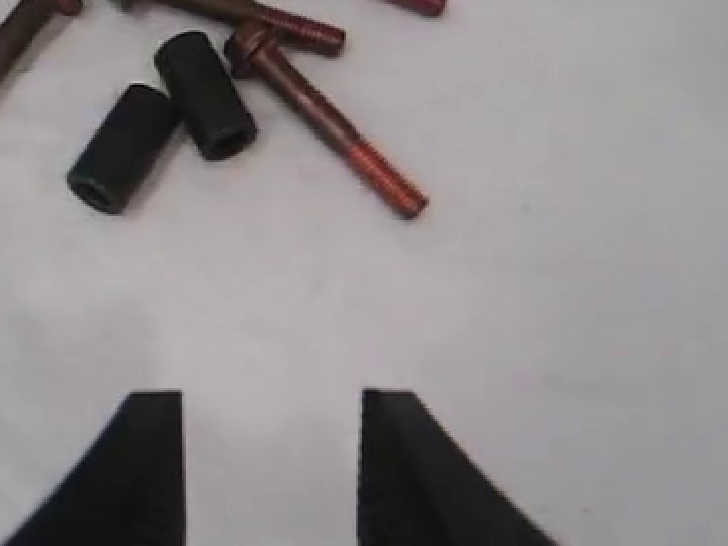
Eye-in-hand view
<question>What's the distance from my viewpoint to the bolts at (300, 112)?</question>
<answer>The camera depth at the bolts at (300, 112) is 0.282 m.</answer>
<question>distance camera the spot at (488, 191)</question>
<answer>Relative to the camera, the spot at (488, 191) sits at a depth of 0.295 m.</answer>
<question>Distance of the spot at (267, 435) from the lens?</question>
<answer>The photo places the spot at (267, 435) at a depth of 0.255 m.</answer>
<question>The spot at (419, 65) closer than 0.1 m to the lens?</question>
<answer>No.</answer>
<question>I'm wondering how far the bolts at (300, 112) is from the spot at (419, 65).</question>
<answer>In the real scene, the spot at (419, 65) and the bolts at (300, 112) are separated by 0.046 m, point to point.</answer>
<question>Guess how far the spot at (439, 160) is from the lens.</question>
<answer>Along the camera's viewing axis, the spot at (439, 160) is 0.295 m out.</answer>
